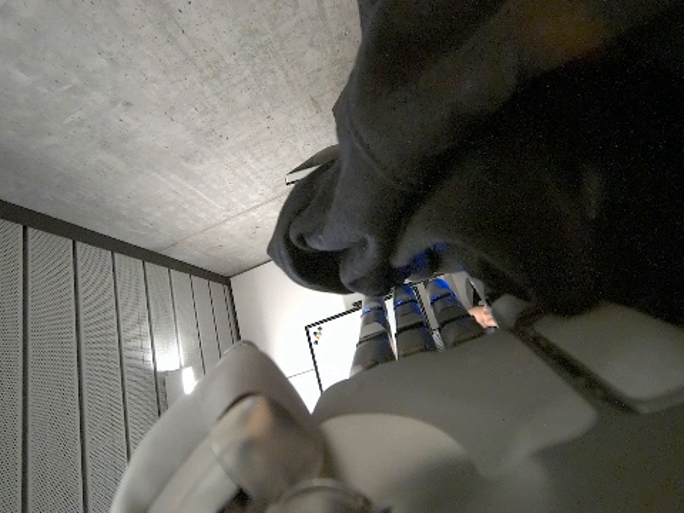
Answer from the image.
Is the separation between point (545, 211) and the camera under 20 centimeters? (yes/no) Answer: Yes.
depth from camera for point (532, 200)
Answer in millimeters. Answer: 92 millimeters.
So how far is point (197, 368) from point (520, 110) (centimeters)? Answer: 248.9 centimeters.
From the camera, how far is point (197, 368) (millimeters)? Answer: 2194 millimeters.
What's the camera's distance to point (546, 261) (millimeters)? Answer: 89 millimeters.
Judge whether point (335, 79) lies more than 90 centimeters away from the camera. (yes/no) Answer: Yes.
